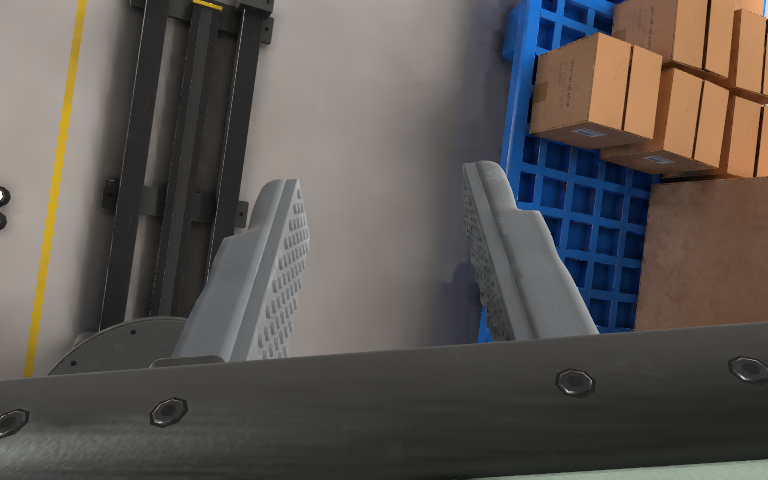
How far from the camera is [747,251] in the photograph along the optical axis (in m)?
1.346

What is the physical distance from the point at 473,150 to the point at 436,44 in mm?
288

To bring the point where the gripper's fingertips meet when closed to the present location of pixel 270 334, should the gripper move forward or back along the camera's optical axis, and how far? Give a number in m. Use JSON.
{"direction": "back", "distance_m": 0.052}

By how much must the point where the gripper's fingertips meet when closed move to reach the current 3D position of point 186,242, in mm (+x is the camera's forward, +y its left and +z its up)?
(1047, 415, -16)

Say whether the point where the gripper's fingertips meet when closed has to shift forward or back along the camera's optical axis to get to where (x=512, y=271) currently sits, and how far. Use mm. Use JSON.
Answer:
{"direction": "back", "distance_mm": 52}

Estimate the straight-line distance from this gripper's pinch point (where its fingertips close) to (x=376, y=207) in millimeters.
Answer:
1258

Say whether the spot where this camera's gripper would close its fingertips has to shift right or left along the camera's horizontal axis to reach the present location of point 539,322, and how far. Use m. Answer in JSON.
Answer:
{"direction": "right", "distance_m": 0.027}

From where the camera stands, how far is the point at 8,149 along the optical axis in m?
1.096

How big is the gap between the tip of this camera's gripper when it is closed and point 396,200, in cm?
128.2

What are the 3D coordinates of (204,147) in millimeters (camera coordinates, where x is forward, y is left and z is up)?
(1246, 388, 200)

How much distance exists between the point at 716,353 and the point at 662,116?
1.470m

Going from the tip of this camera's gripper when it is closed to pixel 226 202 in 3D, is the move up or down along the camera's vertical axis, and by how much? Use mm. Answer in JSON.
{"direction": "up", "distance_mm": 69}

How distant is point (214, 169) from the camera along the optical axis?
4.120 feet

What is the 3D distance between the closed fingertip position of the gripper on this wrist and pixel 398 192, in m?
1.285

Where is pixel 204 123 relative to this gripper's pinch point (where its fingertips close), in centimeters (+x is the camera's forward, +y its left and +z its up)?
(105.6, 38.0, 23.6)

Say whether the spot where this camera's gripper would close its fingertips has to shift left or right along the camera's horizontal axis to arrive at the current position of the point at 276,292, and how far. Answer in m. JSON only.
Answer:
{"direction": "left", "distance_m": 0.022}

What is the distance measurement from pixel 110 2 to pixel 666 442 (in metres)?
1.341

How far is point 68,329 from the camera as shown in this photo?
1147 mm

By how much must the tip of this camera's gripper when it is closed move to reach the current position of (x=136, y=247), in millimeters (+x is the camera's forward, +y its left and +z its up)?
(1031, 513, -26)

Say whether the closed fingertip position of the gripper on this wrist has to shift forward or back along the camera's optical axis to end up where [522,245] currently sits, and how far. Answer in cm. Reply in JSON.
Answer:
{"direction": "back", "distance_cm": 4.5}
